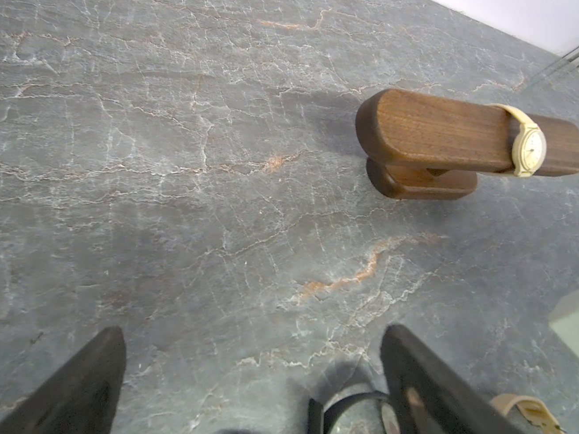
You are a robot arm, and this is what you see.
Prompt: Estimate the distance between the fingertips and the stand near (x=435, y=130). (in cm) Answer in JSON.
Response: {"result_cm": 19.6}

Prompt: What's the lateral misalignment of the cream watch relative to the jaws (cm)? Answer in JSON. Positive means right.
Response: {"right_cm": 22.1}

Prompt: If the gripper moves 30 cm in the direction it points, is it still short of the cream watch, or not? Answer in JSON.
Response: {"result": false}

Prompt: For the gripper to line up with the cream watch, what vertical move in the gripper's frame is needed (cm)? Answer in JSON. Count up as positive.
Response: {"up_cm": 0.3}

